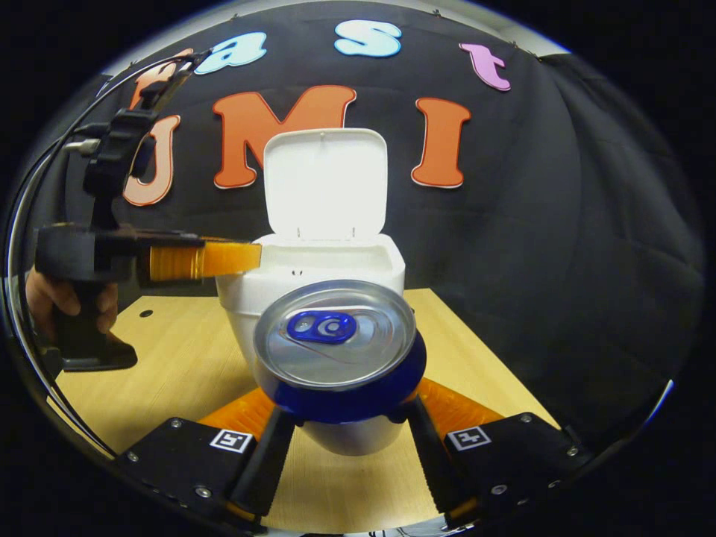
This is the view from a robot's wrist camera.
> At which pixel can you see a blue pop can, and how far away, in inches?
(x=337, y=347), 3.2 inches
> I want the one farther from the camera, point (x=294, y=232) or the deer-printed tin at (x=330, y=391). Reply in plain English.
I can't spot any deer-printed tin.
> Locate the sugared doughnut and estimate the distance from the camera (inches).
There isn't a sugared doughnut in this view.
